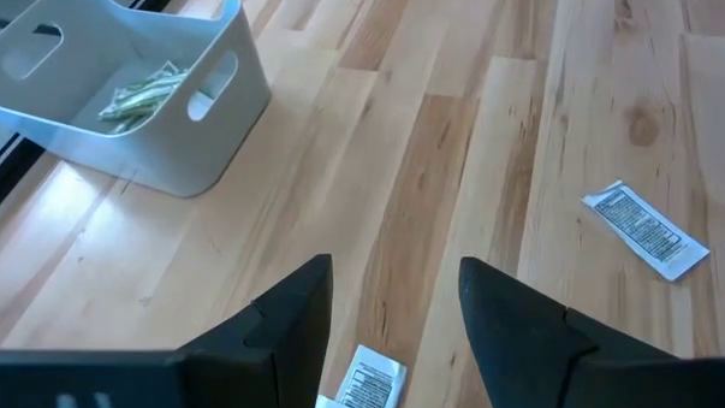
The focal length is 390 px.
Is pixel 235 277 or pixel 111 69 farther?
pixel 111 69

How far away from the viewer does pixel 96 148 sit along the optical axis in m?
0.258

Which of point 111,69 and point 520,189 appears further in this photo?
point 111,69

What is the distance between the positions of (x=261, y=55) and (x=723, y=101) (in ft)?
1.193

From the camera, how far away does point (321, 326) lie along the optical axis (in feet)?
0.287

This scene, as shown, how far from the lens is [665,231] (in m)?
0.223

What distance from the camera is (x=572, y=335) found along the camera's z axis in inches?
2.48

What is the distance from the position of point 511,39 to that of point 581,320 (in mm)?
313

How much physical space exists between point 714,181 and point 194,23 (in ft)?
1.268

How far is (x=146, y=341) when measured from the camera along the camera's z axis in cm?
24.4

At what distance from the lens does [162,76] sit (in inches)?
14.02

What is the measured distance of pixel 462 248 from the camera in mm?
240

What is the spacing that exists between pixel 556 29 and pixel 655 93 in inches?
3.74

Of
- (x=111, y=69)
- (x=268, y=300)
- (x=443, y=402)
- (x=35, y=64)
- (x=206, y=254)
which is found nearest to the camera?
(x=268, y=300)

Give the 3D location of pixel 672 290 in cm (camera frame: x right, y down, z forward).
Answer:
(16.9, 4.7, 20.7)

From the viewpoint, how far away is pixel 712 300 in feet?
0.659

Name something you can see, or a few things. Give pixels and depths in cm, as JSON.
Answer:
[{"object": "white packet", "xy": [367, 385], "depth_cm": 20.8}]

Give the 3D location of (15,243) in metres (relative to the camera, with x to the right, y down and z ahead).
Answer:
(-0.271, 0.031, 0.304)
